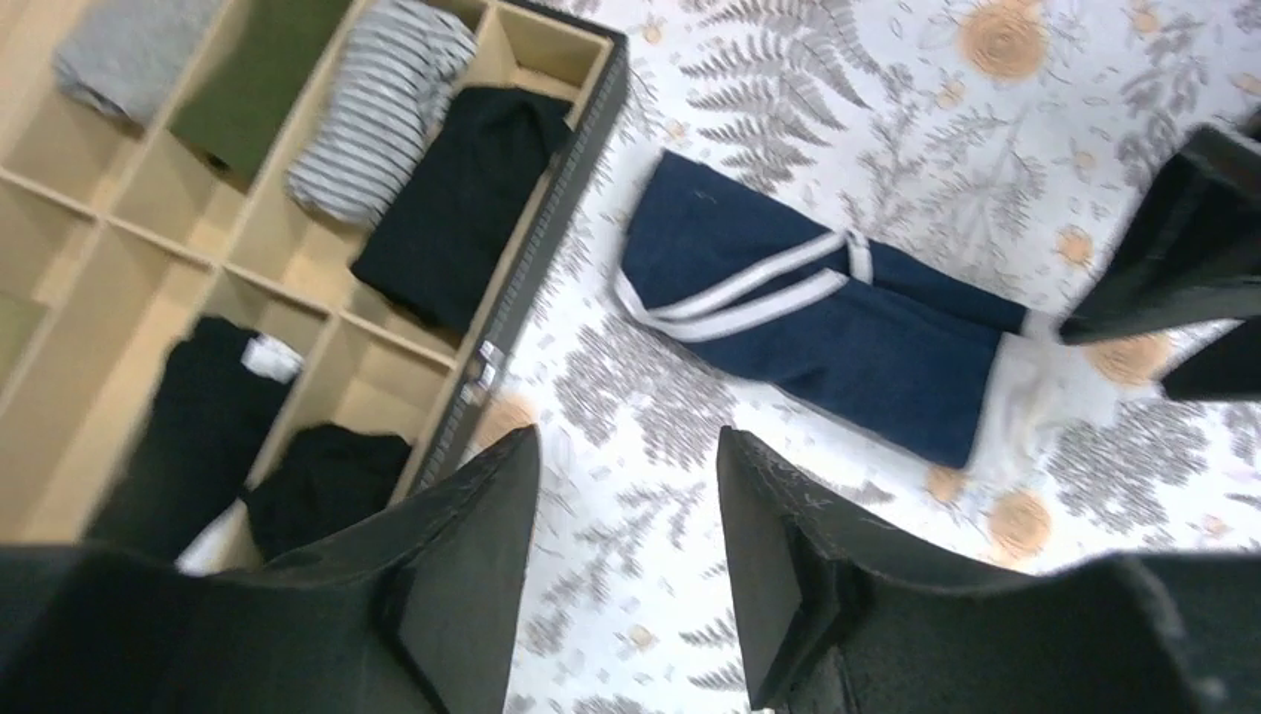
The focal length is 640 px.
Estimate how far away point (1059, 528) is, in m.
0.299
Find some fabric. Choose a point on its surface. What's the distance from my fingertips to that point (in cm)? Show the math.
Where the fingertips would meet: pixel (624, 444), depth: about 14.9 cm
Fabric: pixel (427, 261), depth: about 25.7 cm
Ahead = object depth - fingertip depth = 25.7 - 14.9 = 10.8 cm
Right of the fingertips: about -8.1 cm
Down from the fingertips: about -6.0 cm
Total distance = sqrt(ahead^2 + right^2 + down^2) = sqrt(10.8^2 + (-8.1)^2 + (-6.0)^2) = 14.8 cm
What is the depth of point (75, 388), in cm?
29.7
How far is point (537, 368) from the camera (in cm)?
31.5
